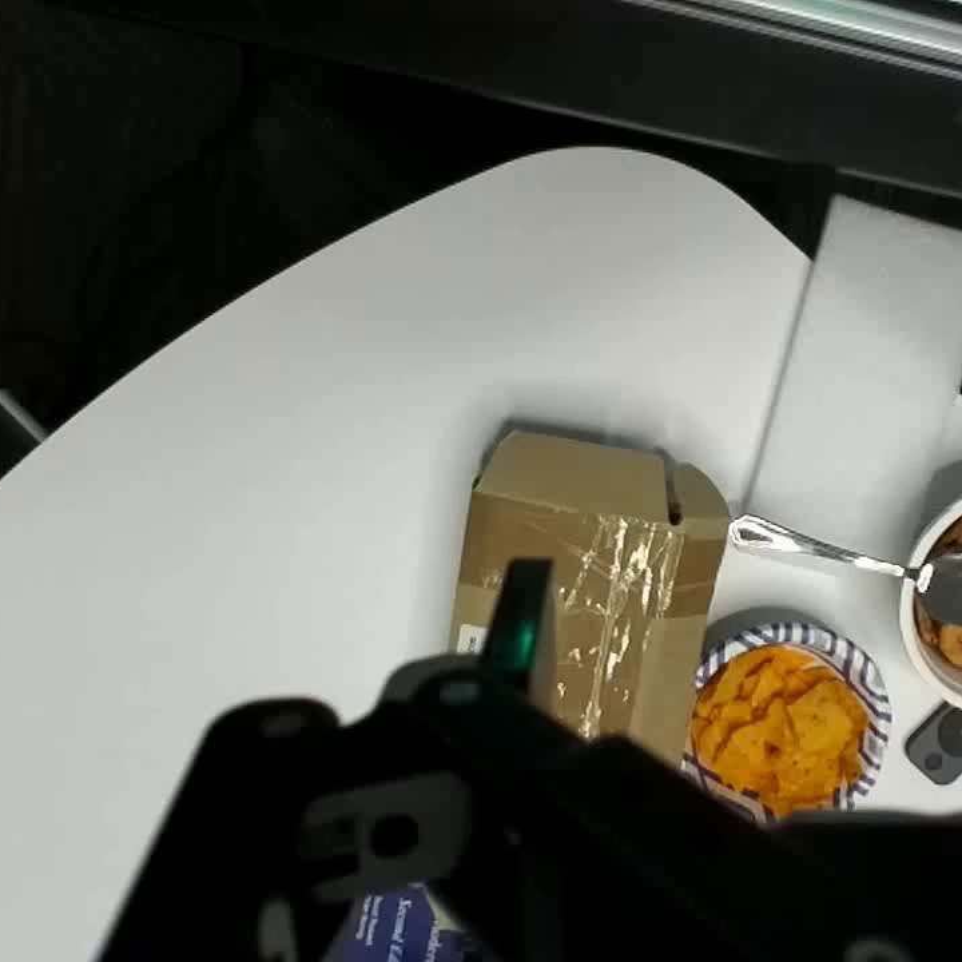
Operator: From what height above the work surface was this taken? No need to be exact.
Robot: 60 cm
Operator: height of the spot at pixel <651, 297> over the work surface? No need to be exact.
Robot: 0 cm
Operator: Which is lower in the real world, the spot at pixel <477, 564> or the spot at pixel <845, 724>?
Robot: the spot at pixel <845, 724>
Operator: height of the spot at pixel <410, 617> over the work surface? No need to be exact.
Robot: 0 cm
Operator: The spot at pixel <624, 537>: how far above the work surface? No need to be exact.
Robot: 7 cm
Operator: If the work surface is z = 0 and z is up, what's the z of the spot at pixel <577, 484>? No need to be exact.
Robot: 4 cm
